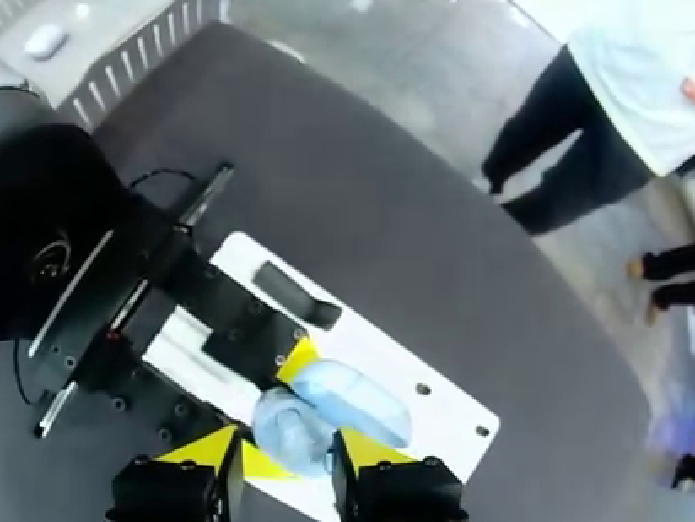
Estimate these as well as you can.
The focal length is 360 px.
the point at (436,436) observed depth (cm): 27
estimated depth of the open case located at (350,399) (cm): 11
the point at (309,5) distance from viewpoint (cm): 128
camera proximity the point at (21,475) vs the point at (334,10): point at (21,475)
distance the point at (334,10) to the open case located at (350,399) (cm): 166
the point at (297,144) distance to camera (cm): 30
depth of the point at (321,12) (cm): 128
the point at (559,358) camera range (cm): 33
